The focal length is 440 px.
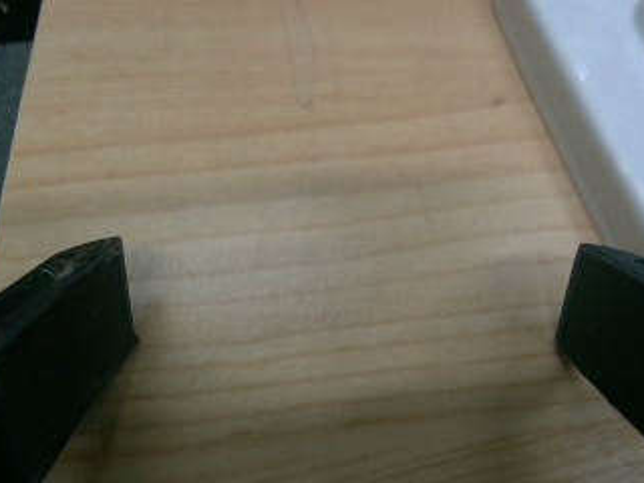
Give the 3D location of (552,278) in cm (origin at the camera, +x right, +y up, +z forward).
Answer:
(5.4, -0.9, 10.5)

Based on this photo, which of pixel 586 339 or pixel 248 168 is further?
pixel 248 168

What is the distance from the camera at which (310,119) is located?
0.400 feet

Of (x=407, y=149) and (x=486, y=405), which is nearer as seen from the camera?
(x=486, y=405)

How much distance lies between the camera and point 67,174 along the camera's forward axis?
0.366 feet

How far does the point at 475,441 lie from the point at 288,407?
0.039 meters

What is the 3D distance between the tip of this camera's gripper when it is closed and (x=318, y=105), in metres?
0.048

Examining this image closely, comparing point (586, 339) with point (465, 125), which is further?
point (465, 125)

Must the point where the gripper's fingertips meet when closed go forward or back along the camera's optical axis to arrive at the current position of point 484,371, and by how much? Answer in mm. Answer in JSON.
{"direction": "back", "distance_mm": 19}

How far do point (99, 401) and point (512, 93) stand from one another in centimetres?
13.3

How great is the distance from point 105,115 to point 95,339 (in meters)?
0.075

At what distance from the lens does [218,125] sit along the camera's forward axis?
0.120 m

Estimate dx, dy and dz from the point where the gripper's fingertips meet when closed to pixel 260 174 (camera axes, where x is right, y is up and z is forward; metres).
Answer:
(-0.021, 0.025, 0.000)

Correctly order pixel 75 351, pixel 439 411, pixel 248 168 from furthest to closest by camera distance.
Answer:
pixel 248 168 → pixel 439 411 → pixel 75 351

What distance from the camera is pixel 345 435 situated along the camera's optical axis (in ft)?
0.291

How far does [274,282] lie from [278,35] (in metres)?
0.081

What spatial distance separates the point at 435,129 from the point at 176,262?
78 mm

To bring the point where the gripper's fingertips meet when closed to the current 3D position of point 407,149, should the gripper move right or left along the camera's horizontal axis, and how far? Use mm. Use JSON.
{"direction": "right", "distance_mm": 18}

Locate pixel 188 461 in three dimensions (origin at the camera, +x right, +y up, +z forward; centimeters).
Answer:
(-2.7, -4.4, 8.5)

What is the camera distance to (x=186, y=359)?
94 millimetres

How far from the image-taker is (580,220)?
0.112 meters

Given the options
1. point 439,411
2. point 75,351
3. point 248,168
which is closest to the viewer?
point 75,351

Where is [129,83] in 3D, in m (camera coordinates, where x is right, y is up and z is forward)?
(-0.056, 0.046, 0.125)

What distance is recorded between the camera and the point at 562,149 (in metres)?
0.121

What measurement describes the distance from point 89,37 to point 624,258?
0.498 ft

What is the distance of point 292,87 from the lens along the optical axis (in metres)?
0.127

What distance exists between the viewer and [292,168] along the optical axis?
11.5 centimetres
